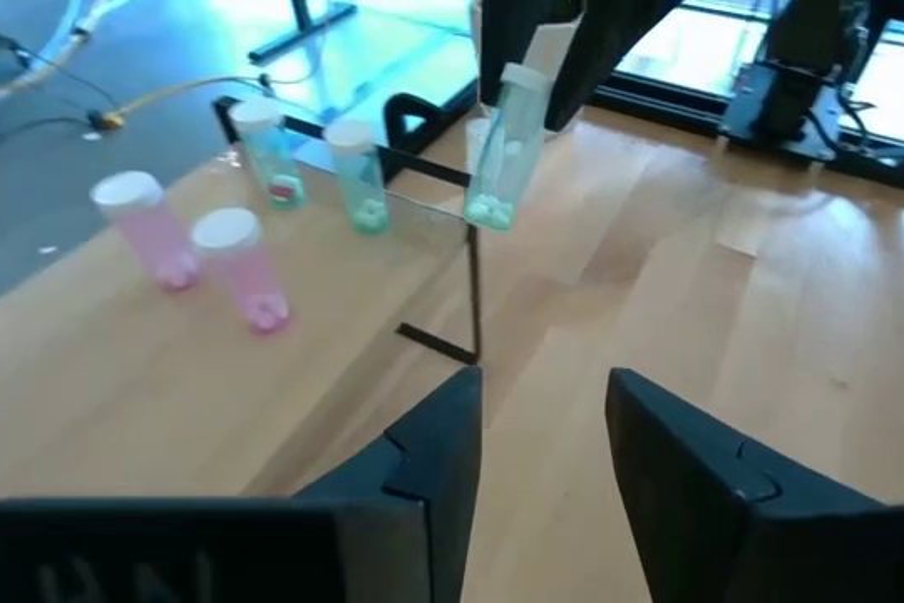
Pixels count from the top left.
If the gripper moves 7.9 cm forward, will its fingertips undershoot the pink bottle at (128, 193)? Yes
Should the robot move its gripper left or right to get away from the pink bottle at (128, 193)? right
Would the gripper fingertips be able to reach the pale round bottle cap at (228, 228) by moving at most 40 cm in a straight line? Yes
